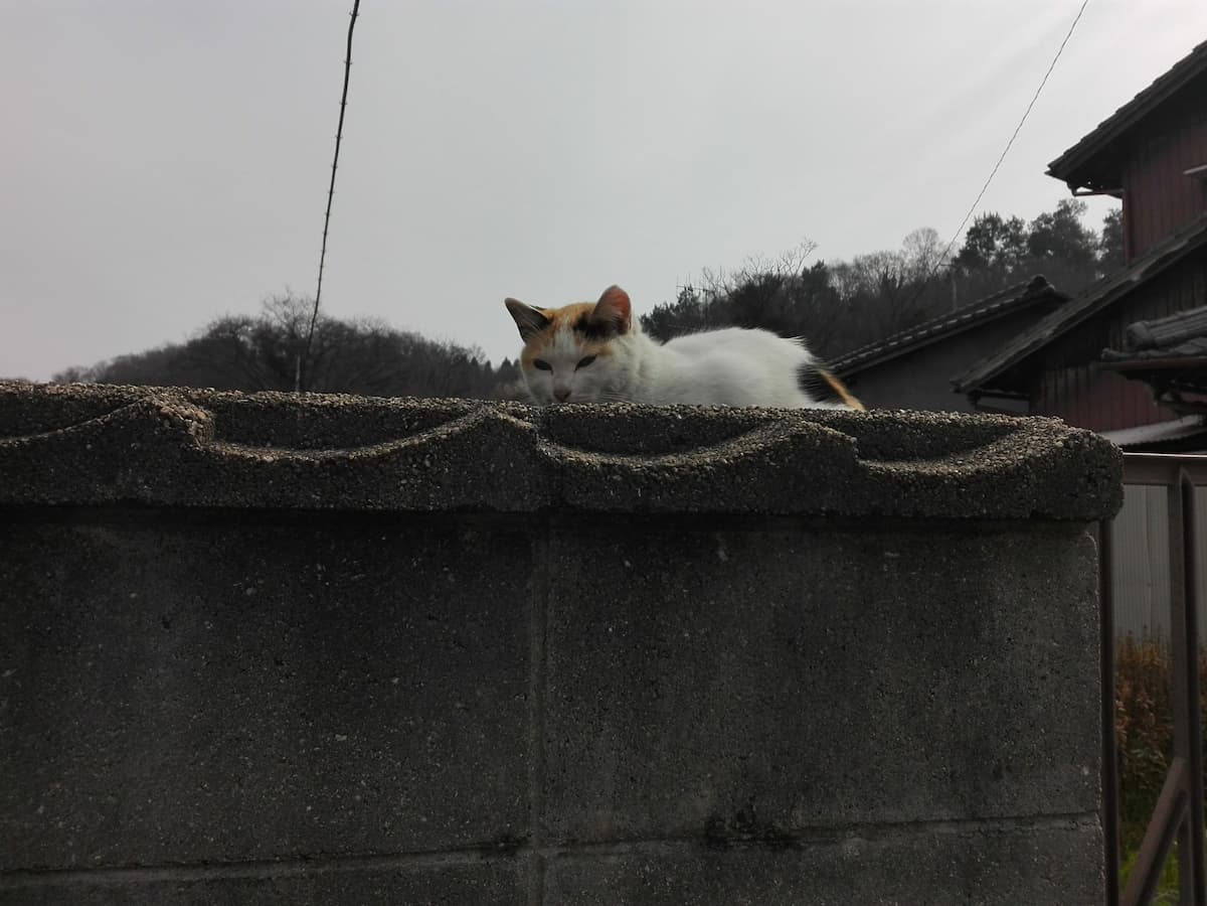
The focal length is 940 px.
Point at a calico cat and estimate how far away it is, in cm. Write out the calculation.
Location: (669, 366)
Endpoints: (524, 342), (862, 405)
Size in pixels = √((862 - 524)² + (405 - 342)²) = 344 px
True size ≈ 28.0 cm
Distance = focal length · true size / size in pixels = 940 · 28.0 / 344 = 76.5 cm
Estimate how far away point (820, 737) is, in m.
0.585
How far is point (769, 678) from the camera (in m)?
0.584
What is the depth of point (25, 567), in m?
0.561
